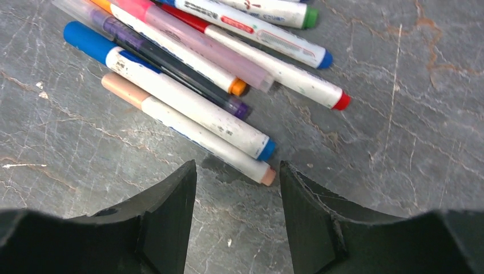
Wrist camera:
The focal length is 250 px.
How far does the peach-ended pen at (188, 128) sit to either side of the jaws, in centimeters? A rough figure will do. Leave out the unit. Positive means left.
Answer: 3
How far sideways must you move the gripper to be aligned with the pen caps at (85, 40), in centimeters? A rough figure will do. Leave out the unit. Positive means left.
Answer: 9
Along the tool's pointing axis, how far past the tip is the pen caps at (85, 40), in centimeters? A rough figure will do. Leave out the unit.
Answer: 5
